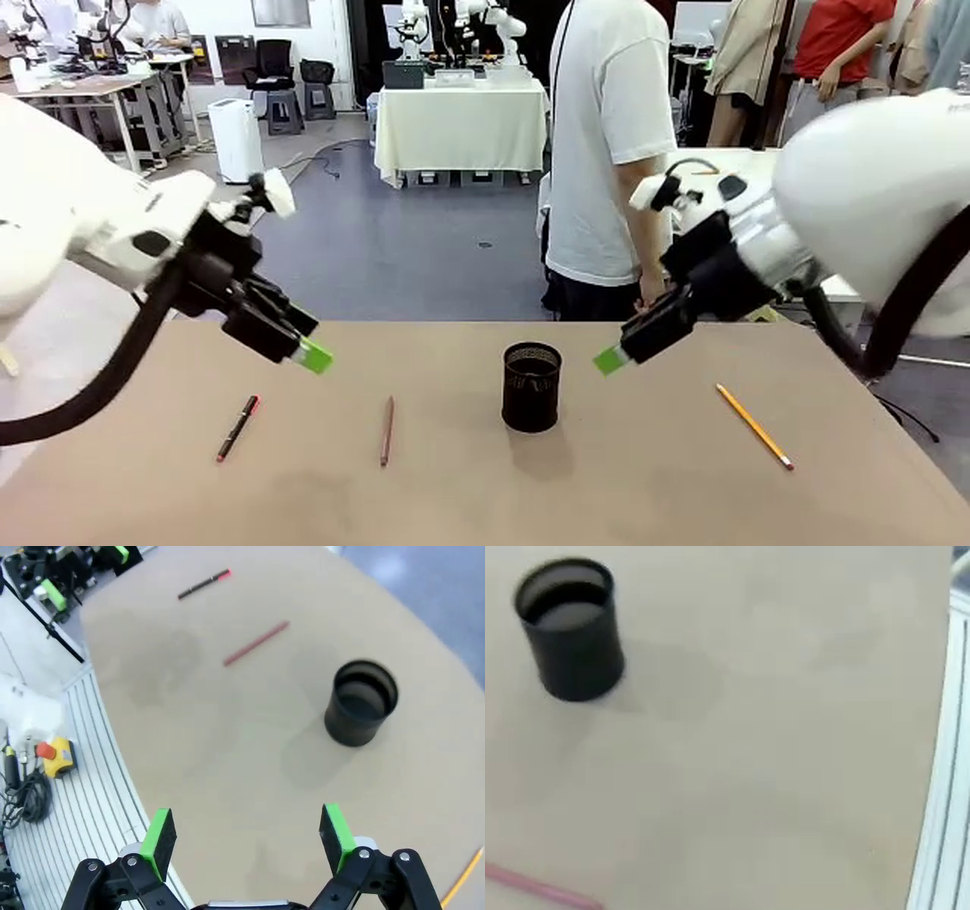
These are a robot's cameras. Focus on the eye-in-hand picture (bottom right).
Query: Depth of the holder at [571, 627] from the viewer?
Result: The holder at [571, 627] is at a depth of 15.1 inches.
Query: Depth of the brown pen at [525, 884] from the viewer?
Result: The brown pen at [525, 884] is at a depth of 14.9 inches.
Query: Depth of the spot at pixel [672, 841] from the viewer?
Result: The spot at pixel [672, 841] is at a depth of 16.2 inches.
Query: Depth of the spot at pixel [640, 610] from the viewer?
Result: The spot at pixel [640, 610] is at a depth of 20.7 inches.
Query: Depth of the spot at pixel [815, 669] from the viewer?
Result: The spot at pixel [815, 669] is at a depth of 20.1 inches.
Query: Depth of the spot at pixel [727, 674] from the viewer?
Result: The spot at pixel [727, 674] is at a depth of 19.5 inches.
